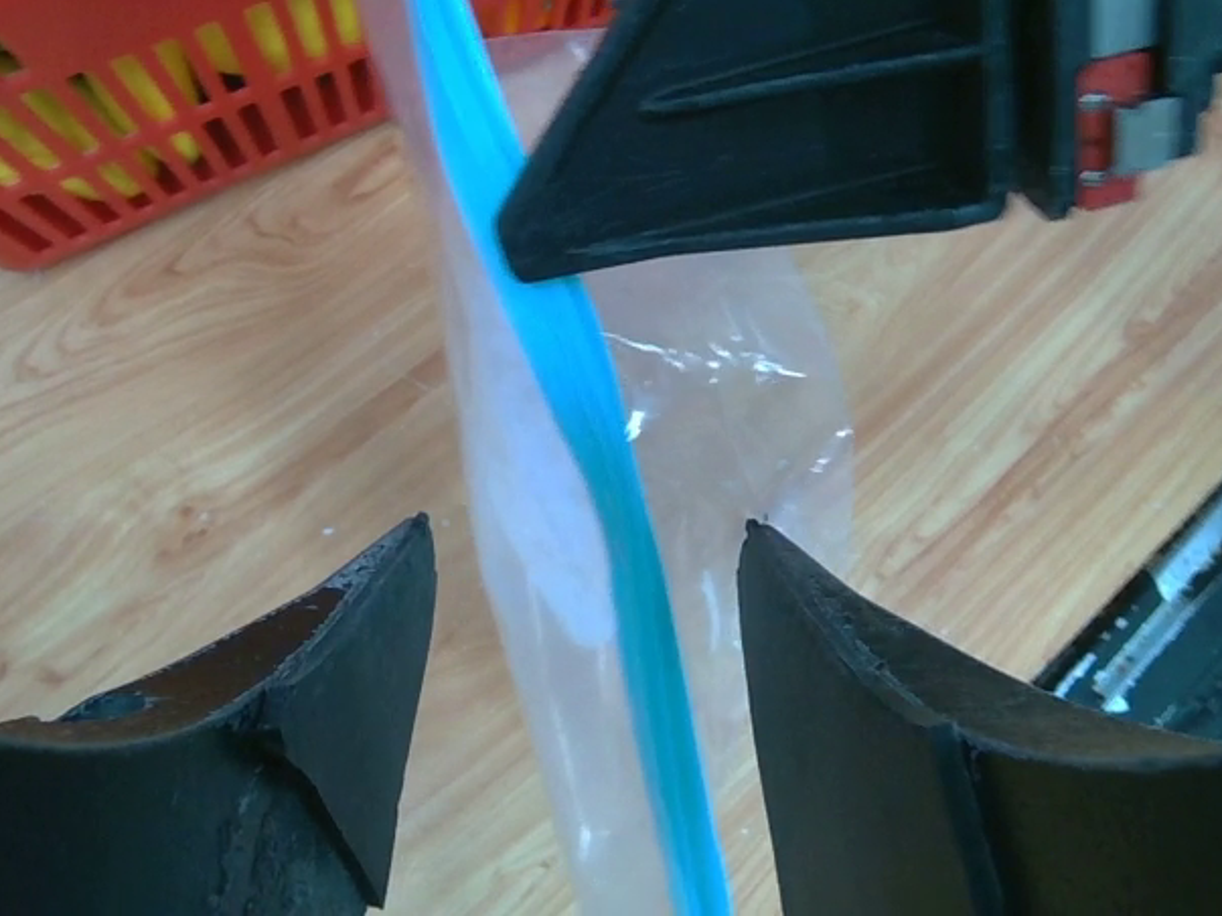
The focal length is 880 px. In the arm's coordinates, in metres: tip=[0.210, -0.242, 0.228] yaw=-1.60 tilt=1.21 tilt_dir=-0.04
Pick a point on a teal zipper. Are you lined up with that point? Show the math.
Teal zipper: at (552, 317)
Going straight down, the gripper lands at: (559, 648)
Gap right in the image ≈ -0.007 m
Gap up in the image ≈ 0.040 m
Image right, in the arm's axes = (cos(yaw), sin(yaw)) = (cos(-1.60), sin(-1.60)) = (-0.029, -1.000)
Image up, in the arm's axes = (-sin(yaw), cos(yaw)) = (1.000, -0.029)
Move = gap right × image right + gap up × image up = -0.007 × (-0.029, -1.000) + 0.040 × (1.000, -0.029) = (0.040, 0.006) m
Target = tip + move = (0.210, -0.242) + (0.040, 0.006) = (0.250, -0.236) m
Distance to move = √(0.040² + 0.006²) = 0.040 m
Lined up (within 0.02 m)? 0.040 ≥ 0.02, so no
